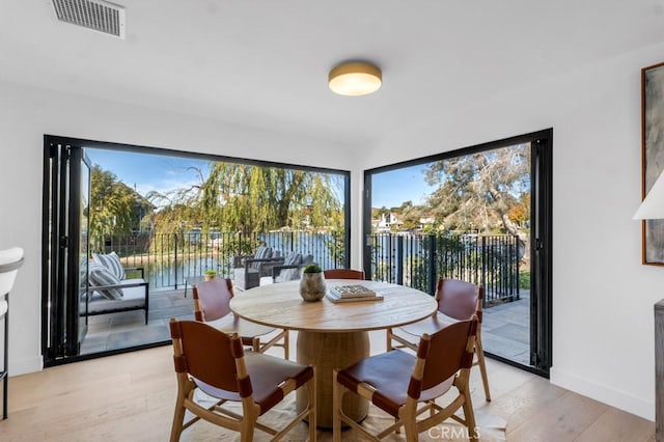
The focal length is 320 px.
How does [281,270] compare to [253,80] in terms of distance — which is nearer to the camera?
[253,80]

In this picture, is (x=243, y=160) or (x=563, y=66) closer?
(x=563, y=66)

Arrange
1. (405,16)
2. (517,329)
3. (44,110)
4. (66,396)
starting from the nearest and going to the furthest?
(405,16) < (66,396) < (44,110) < (517,329)

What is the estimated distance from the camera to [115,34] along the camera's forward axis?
73.6 inches

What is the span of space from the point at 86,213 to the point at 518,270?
4.25 meters

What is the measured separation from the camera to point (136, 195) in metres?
3.96

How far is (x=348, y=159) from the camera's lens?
4504 millimetres

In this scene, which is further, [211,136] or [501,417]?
[211,136]

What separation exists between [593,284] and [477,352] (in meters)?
0.95

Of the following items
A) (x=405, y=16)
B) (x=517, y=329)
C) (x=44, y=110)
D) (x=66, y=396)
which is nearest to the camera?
(x=405, y=16)

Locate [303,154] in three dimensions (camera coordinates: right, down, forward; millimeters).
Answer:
(-361, -847, 4082)

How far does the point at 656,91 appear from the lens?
1.98m

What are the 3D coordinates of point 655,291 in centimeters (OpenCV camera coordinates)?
(201, 44, 201)

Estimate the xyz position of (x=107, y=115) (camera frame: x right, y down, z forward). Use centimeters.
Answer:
(-203, -95, 291)

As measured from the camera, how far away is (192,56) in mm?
2145

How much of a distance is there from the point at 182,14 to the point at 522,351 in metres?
3.64

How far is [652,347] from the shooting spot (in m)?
2.01

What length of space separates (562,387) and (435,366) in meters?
1.78

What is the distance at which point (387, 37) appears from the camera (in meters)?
1.92

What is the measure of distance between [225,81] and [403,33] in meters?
1.40

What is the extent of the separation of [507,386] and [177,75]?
339cm

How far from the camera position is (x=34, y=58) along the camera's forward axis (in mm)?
2184

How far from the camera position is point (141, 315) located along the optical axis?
3943mm
